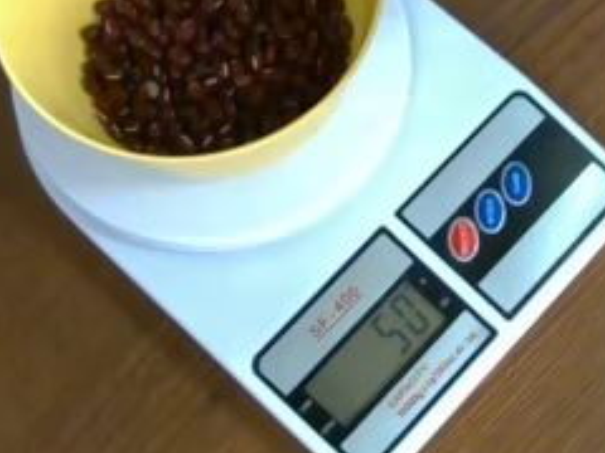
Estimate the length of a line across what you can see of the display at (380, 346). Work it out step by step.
Physical size ≈ 5.1 cm
Edges: (326, 407), (424, 299)
Size in pixels = sqrt((424 - 326)^2 + (407 - 299)^2) = 146 px
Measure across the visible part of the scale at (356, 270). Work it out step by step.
Physical size ≈ 15.1 cm
Edges: (175, 316), (456, 20)
Size in pixels = sqrt((456 - 175)^2 + (316 - 20)^2) = 408 px
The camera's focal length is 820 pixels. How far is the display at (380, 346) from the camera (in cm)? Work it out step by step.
Depth = focal length * physical size / size in pixels = 820 * 5.1 / 146 = 28.6 cm
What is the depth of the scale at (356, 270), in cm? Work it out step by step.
Depth = focal length * physical size / size in pixels = 820 * 15.1 / 408 = 30.3 cm
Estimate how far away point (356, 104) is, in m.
0.29
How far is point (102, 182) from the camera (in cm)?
27.9
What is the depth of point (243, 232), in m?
0.28
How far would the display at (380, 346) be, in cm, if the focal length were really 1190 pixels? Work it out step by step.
Depth = focal length * physical size / size in pixels = 1190 * 5.1 / 146 = 41.6 cm
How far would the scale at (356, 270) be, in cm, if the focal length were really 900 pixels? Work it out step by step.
Depth = focal length * physical size / size in pixels = 900 * 15.1 / 408 = 33.3 cm
